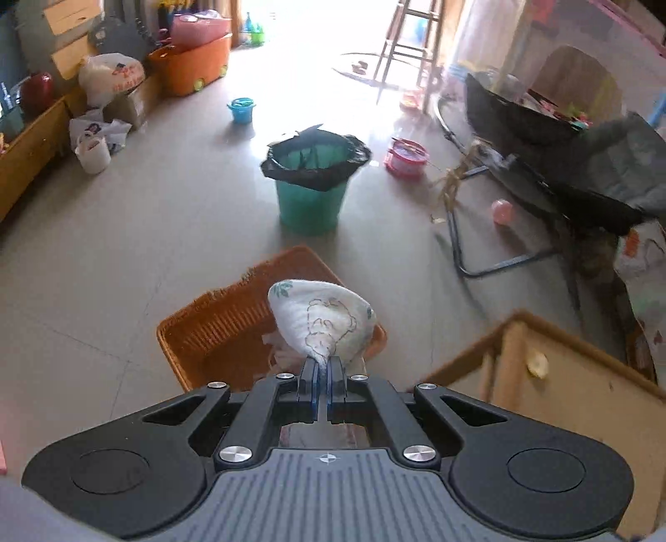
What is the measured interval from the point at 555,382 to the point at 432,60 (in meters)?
1.734

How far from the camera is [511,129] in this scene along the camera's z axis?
828mm

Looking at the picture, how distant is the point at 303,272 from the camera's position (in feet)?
2.455

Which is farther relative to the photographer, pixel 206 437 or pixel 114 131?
pixel 114 131

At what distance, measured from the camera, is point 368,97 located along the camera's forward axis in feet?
5.185

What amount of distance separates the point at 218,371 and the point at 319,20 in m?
2.705

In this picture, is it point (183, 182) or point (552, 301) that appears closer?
point (552, 301)

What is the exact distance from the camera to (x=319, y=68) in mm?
1794

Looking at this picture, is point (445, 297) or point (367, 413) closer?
point (367, 413)

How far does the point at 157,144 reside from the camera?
1.268 m

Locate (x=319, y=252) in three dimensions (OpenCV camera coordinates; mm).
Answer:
(-33, -112, 971)

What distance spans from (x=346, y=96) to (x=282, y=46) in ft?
3.849

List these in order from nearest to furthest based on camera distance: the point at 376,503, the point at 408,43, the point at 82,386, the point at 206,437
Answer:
1. the point at 376,503
2. the point at 206,437
3. the point at 82,386
4. the point at 408,43

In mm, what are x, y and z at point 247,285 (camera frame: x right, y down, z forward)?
(-192, -8, 719)

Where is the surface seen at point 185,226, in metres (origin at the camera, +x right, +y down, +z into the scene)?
(-0.516, -0.222, 1.018)

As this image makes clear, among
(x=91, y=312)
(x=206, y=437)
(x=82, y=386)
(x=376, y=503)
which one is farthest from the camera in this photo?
(x=91, y=312)

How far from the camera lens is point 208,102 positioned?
148.4cm

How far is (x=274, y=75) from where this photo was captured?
5.591 ft

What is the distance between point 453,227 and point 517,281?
0.309 metres

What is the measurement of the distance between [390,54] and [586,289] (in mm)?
1530

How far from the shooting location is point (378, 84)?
1622 mm

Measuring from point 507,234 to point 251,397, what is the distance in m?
1.274

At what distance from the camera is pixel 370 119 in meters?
1.439
